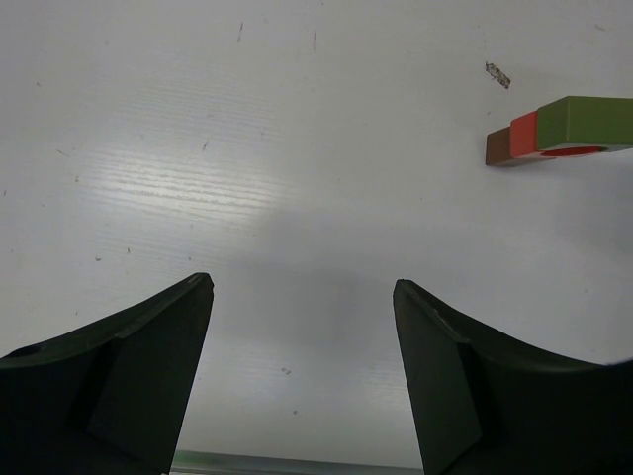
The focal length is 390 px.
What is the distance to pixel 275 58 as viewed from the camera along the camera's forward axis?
338 mm

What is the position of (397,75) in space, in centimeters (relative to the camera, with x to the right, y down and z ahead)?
(7.3, -15.0, 35.1)

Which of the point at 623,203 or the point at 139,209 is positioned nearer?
the point at 139,209

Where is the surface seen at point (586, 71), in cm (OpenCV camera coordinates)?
(26.2, -16.4, 37.3)

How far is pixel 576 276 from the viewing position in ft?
1.256

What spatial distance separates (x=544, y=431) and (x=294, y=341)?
1.007 ft

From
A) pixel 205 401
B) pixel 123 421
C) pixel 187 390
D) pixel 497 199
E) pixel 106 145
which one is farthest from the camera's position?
pixel 497 199

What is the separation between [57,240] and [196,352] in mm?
262

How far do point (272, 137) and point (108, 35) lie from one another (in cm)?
15.8

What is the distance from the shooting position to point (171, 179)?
33.3cm

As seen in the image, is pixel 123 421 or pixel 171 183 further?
pixel 171 183

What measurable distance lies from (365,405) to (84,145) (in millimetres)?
338

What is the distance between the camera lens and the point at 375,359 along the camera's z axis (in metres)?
0.362

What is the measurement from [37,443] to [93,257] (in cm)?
30.4

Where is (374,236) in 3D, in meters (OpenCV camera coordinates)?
(0.053, -0.005, 0.356)

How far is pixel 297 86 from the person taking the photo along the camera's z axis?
34.1 cm

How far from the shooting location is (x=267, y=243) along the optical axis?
13.59 inches

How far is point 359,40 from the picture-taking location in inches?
13.59

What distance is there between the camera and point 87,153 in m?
0.323

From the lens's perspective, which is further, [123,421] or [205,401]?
[205,401]

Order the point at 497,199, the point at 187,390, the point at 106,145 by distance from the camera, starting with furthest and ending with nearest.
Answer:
the point at 497,199, the point at 106,145, the point at 187,390

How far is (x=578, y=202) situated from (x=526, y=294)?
0.104m

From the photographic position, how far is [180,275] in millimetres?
338
